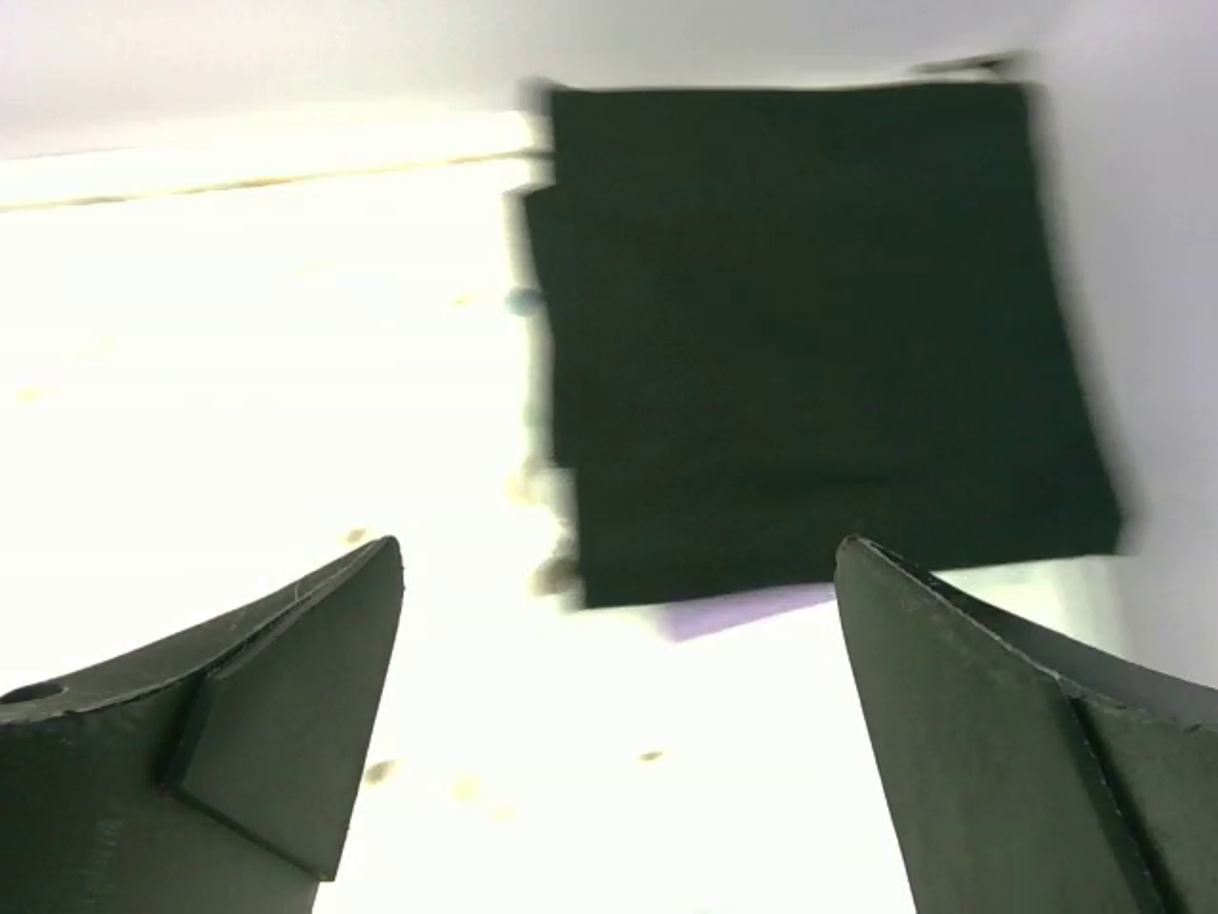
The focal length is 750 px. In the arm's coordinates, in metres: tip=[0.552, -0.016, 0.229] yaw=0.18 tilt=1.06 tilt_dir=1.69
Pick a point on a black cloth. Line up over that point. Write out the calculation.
Black cloth: pixel (796, 284)
Going straight down, the gripper lands at: (580, 587)
Offset right in the image ≈ 0.101 m
Offset up in the image ≈ 0.143 m
Image right, in the arm's axes = (cos(yaw), sin(yaw)) = (cos(0.18), sin(0.18)) = (0.984, 0.179)
Image up, in the arm's axes = (-sin(yaw), cos(yaw)) = (-0.179, 0.984)
Move = offset right × image right + offset up × image up = 0.101 × (0.984, 0.179) + 0.143 × (-0.179, 0.984) = (0.074, 0.159) m
New position = tip + move = (0.552, -0.016) + (0.074, 0.159) = (0.626, 0.143) m
Distance to move = √(0.074² + 0.159²) = 0.175 m
Lined up already (within 0.02 m)? 0.175 ≥ 0.02, so no
